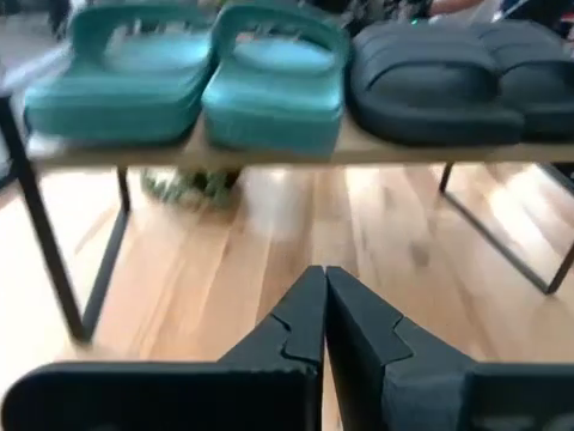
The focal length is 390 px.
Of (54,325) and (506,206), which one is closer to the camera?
(54,325)

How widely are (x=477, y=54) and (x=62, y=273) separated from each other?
12.47 inches

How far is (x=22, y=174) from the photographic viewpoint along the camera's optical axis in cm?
21.6

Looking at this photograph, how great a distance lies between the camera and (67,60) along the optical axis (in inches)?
10.08

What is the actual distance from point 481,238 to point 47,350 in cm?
42.1

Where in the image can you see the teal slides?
[197,72]

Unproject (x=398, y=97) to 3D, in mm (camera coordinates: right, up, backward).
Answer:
(71, 75, -246)

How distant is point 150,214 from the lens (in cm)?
42.6

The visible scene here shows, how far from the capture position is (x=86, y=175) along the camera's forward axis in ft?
1.617

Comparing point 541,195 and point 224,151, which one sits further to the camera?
point 541,195

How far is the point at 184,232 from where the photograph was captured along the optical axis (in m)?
0.403

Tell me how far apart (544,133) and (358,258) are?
190 millimetres

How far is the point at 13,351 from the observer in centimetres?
27.4

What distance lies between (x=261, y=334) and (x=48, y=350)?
278 mm

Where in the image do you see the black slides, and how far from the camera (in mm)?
(472,72), 249 mm

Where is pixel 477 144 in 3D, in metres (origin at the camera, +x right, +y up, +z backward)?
(0.124, 0.046, -0.248)

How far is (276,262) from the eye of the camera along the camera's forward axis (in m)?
0.373

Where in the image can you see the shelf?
(398, 155)

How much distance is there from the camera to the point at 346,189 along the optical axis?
502 mm

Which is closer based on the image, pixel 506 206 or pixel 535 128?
pixel 535 128
